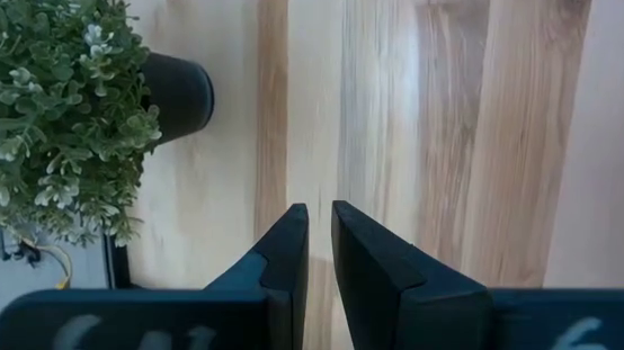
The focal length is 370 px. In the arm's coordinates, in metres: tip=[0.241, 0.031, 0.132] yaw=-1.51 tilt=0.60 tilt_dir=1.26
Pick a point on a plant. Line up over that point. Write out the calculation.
Plant: at (39, 132)
Where the gripper would land: (424, 156)
Error right in the image: about -0.122 m
Error up in the image: about 0.022 m
Image right, in the arm's axes = (cos(yaw), sin(yaw)) = (cos(-1.51), sin(-1.51)) = (0.061, -0.998)
Image up, in the arm's axes = (-sin(yaw), cos(yaw)) = (0.998, 0.061)
Move = error right * image right + error up * image up = -0.122 * (0.061, -0.998) + 0.022 * (0.998, 0.061) = (0.015, 0.123) m
Target = tip + move = (0.241, 0.031) + (0.015, 0.123) = (0.256, 0.154) m
Distance to move = sqrt(0.015^2 + 0.123^2) = 0.124 m
Lined up before the move (within 0.02 m)? 0.124 >= 0.02, so no
